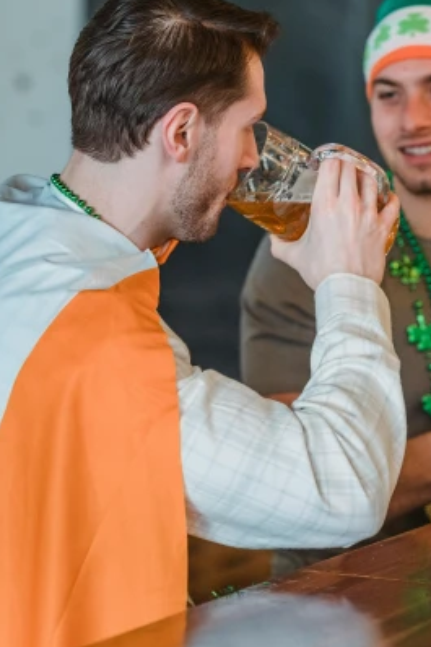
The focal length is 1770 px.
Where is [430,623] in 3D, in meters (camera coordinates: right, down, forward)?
(0.19, 0.26, 1.54)

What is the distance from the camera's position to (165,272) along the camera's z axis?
484cm

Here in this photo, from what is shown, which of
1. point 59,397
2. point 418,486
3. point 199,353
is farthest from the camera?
point 199,353

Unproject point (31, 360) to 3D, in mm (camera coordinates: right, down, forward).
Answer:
(-169, 34, 1641)

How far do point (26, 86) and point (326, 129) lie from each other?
0.92 meters

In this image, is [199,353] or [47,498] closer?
[47,498]

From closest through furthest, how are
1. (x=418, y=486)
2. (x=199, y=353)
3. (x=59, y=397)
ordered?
(x=59, y=397), (x=418, y=486), (x=199, y=353)

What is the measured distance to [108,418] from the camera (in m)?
1.64

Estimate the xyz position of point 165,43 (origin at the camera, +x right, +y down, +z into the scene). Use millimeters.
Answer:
(-52, -287, 1810)

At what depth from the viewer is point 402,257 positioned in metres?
2.55

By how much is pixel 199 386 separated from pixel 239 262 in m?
3.13

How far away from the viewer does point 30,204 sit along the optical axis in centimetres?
183

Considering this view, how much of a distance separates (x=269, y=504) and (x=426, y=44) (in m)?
1.14

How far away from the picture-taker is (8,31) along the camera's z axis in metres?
5.04

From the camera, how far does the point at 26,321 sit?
1.66 meters

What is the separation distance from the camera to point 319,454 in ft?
5.53

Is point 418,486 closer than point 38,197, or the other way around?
point 38,197

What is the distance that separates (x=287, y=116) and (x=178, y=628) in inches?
130

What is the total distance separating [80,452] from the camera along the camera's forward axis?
5.37 ft

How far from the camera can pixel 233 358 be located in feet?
16.2

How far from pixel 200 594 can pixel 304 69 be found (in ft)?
5.43

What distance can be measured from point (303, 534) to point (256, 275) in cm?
89

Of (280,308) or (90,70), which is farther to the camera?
(280,308)
